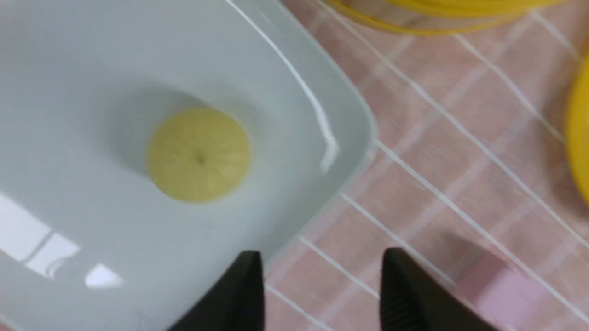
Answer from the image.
[request] Depth estimate for the surface at [317, 129], please. [centimetres] Digits only.
[reply] 25.0
[request] Please report the distance between the lens and the surface at [451, 199]. [centimetres] Digits only.
[reply] 27.1
[request] I'd like the distance from the camera to the surface at [23, 246]. [centimetres] Digits only.
[reply] 25.6
[request] How far off is the surface at [470, 120] from whoever took this picture? [centimetres] Digits only.
[reply] 26.1
